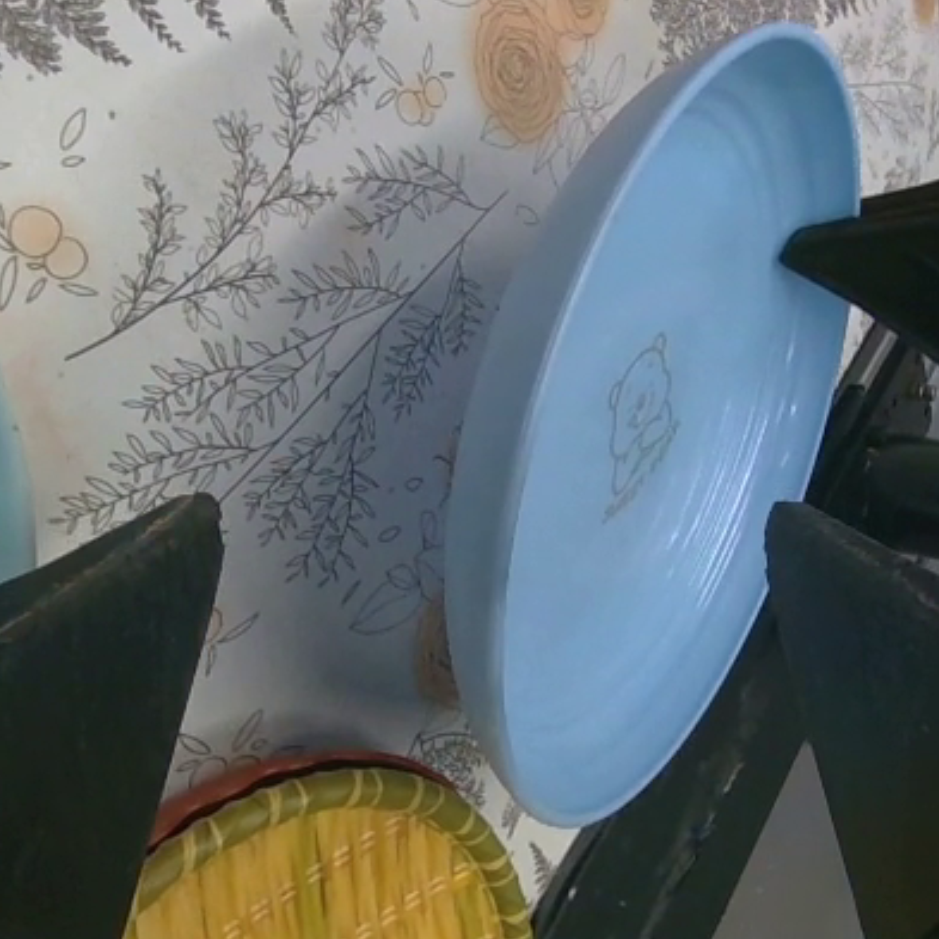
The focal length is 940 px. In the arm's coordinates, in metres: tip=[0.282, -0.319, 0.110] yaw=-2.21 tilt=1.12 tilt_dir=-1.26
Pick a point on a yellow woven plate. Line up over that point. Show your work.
Yellow woven plate: pixel (366, 868)
Going straight down, the gripper lands at: (185, 471)
Error right in the image ≈ 0.042 m
Error up in the image ≈ -0.105 m
Image right, in the arm's axes = (cos(yaw), sin(yaw)) = (cos(-2.21), sin(-2.21)) = (-0.597, -0.803)
Image up, in the arm's axes = (-sin(yaw), cos(yaw)) = (0.803, -0.597)
Move = error right · image right + error up · image up = 0.042 · (-0.597, -0.803) + (-0.105) · (0.803, -0.597) = (-0.109, 0.029) m
New position = tip + move = (0.282, -0.319) + (-0.109, 0.029) = (0.173, -0.290) m
Length of the move = √((-0.109)² + 0.029²) = 0.113 m
Already lined up (within 0.02 m)? 0.113 ≥ 0.02, so no
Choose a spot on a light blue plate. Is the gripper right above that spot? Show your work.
Light blue plate: pixel (658, 361)
Going straight down, the gripper lands at: (185, 471)
Error right in the image ≈ 0.102 m
Error up in the image ≈ 0.024 m
Image right, in the arm's axes = (cos(yaw), sin(yaw)) = (cos(-2.21), sin(-2.21)) = (-0.597, -0.803)
Image up, in the arm's axes = (-sin(yaw), cos(yaw)) = (0.803, -0.597)
Move = error right · image right + error up · image up = 0.102 · (-0.597, -0.803) + 0.024 · (0.803, -0.597) = (-0.042, -0.096) m
New position = tip + move = (0.282, -0.319) + (-0.042, -0.096) = (0.240, -0.415) m
Length of the move = √((-0.042)² + (-0.096)²) = 0.105 m
Lined up (within 0.02 m)? 0.105 ≥ 0.02, so no
